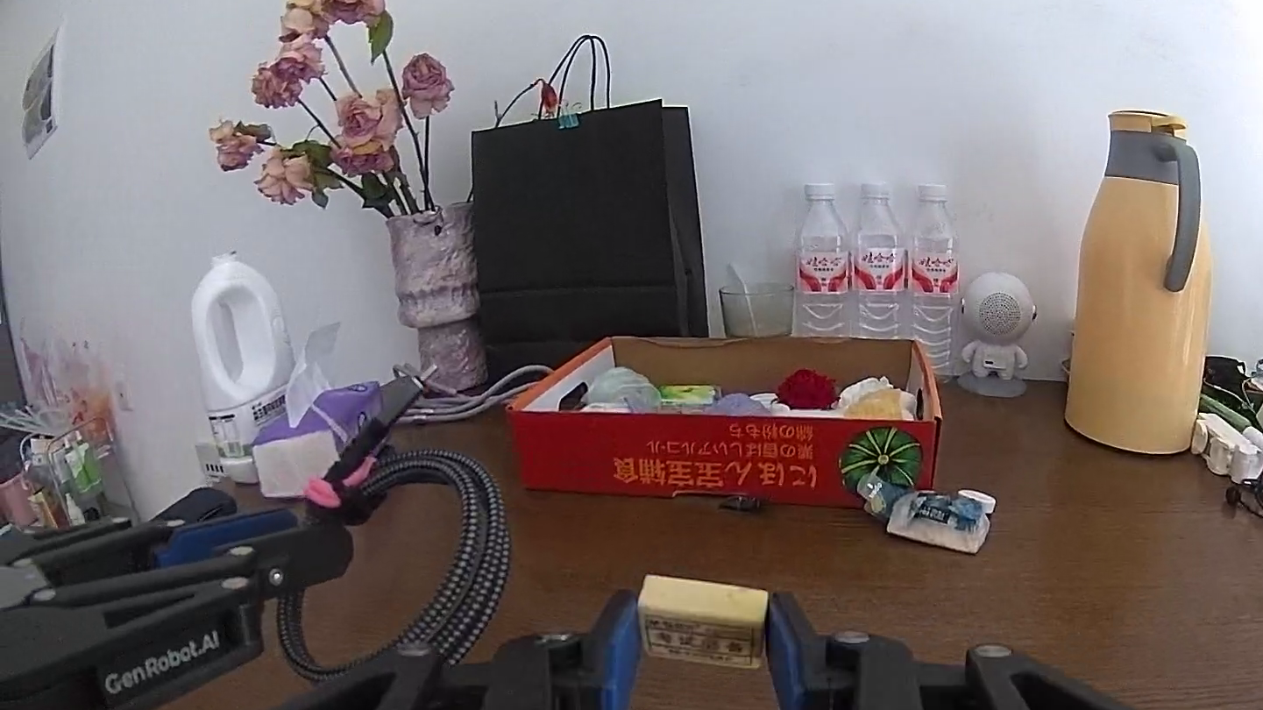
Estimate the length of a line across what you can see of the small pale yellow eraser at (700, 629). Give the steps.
Physical size ≈ 1.8 cm
Edges: (696, 663), (707, 581)
Apparent size = sqrt((707 - 696)^2 + (663 - 581)^2) = 83 px
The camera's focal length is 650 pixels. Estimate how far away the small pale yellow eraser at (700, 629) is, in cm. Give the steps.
Depth = focal length * physical size / apparent size = 650 * 1.8 / 83 = 14.1 cm
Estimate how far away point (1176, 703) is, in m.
0.250
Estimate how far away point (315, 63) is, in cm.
52.8
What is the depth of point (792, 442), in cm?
45.4
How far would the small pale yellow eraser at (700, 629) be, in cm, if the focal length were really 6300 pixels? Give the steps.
Depth = focal length * physical size / apparent size = 6300 * 1.8 / 83 = 136.6 cm
